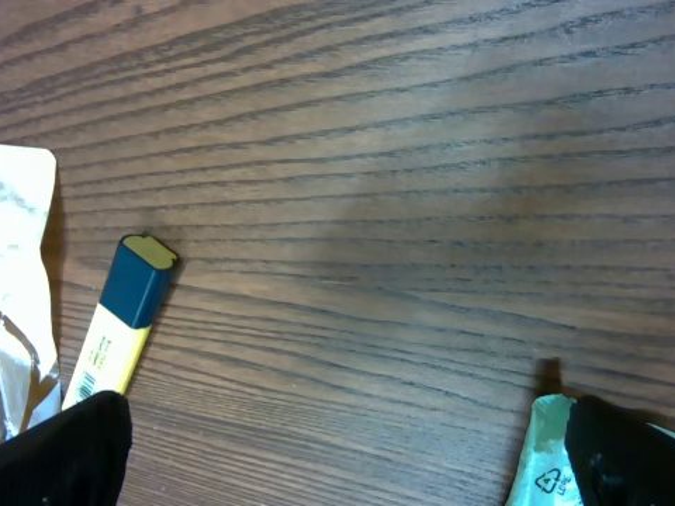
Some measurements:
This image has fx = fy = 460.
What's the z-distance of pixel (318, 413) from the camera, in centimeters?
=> 19.3cm, roughly.
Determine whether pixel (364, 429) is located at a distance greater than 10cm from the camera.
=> yep
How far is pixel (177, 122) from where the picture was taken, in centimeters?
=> Around 17.9cm.
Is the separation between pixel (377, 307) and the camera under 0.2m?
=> yep
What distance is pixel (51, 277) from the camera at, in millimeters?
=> Roughly 228mm from the viewpoint.
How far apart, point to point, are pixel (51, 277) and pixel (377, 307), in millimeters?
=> The distance is about 167mm.
